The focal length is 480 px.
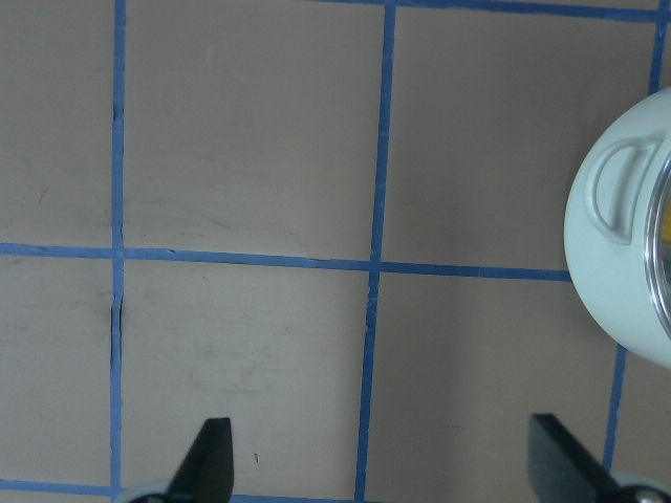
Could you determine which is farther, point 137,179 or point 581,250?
point 137,179

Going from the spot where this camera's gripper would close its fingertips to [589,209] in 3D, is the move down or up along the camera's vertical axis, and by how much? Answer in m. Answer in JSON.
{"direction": "up", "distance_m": 0.089}

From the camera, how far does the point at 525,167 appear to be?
1.458 ft

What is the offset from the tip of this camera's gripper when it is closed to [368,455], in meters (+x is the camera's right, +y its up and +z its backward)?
(0.016, -0.142, -0.313)

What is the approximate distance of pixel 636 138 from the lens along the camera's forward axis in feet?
1.113

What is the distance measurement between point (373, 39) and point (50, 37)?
29.1cm

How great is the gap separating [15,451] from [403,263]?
16.67 inches

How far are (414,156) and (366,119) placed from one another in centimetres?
5.5

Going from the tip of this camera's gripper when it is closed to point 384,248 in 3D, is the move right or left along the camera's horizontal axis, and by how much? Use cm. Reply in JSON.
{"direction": "right", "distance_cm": 2.9}

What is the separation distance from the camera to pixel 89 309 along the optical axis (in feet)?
1.510

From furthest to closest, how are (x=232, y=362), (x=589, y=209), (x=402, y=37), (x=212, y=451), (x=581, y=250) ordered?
(x=232, y=362) → (x=402, y=37) → (x=581, y=250) → (x=589, y=209) → (x=212, y=451)

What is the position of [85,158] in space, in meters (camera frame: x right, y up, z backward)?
(-0.234, 0.085, -0.445)

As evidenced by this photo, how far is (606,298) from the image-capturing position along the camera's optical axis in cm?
38.3

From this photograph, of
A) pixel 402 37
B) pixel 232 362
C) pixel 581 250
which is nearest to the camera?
pixel 581 250

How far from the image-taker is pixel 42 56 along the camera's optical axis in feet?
1.431

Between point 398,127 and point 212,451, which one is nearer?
point 212,451

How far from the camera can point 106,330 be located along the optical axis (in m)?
0.462

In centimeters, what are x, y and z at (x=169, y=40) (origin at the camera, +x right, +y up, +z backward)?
(-15.3, 18.9, -43.4)

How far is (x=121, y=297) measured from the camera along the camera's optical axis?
45.9 cm

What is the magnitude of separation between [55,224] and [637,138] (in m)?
0.491

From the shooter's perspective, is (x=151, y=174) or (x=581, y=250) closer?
(x=581, y=250)

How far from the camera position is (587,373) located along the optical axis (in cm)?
46.4

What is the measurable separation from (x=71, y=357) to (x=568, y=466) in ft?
1.544

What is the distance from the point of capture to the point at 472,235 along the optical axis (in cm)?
45.1

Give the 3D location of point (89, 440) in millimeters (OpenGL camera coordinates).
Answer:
(-246, -187, -474)

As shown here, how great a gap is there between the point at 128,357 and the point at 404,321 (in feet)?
0.873

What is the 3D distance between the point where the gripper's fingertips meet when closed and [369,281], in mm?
297
